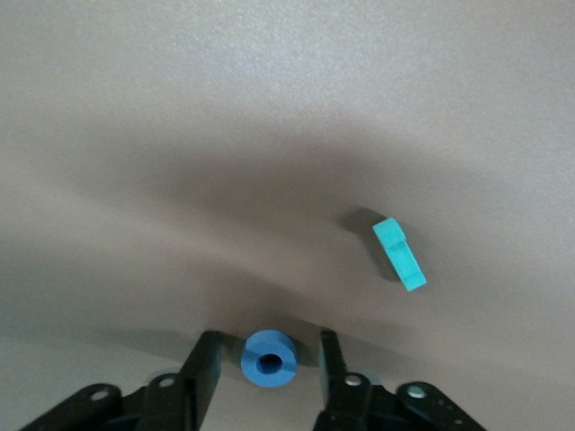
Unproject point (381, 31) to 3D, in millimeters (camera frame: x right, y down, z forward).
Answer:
(30, -62, 115)

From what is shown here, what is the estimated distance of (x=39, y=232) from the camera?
0.138 meters

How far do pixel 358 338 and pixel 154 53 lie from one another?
0.449 ft

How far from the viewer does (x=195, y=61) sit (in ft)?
0.389

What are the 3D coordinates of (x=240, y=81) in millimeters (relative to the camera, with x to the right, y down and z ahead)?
(-17, -48, 120)

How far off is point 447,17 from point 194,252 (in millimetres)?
124

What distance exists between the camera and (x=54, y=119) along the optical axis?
0.125m

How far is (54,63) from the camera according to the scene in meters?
0.119

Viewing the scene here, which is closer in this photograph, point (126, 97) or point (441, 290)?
point (126, 97)

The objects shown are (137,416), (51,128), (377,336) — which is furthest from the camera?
(377,336)

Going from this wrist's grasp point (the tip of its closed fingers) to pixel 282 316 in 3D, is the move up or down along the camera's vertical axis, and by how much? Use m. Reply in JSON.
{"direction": "up", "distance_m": 0.021}

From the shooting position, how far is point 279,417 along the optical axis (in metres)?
0.166

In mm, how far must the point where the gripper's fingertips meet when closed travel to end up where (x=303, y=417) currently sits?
37

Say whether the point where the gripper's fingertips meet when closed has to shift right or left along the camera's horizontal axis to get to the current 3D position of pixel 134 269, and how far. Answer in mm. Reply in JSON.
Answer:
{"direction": "left", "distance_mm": 54}

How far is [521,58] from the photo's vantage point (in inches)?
4.60

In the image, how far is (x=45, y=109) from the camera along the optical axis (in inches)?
4.88

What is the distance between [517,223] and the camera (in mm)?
134

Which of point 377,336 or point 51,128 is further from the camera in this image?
point 377,336

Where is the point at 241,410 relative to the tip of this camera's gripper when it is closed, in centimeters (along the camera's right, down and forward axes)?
(-1.3, 2.9, 0.1)

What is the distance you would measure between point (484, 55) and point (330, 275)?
96 mm

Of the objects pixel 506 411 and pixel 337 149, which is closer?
pixel 337 149

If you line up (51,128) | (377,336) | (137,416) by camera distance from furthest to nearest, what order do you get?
(377,336), (51,128), (137,416)

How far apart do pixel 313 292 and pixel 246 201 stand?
47mm

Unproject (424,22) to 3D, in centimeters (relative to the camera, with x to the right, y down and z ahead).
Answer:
(4.4, -6.5, 11.4)

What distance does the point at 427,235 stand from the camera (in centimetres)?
13.7

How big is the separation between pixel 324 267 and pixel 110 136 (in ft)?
0.313
